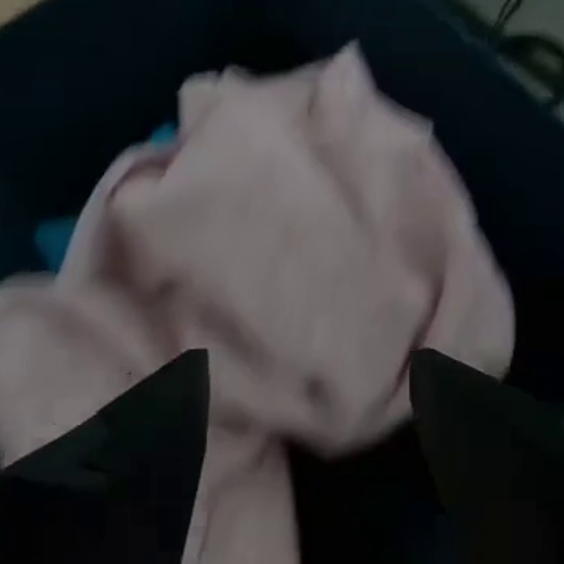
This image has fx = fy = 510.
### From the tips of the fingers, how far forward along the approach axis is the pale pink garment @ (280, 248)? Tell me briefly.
The pale pink garment: 12.5 cm.

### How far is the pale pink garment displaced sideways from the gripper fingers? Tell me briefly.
For the pale pink garment: 0.2 cm left.

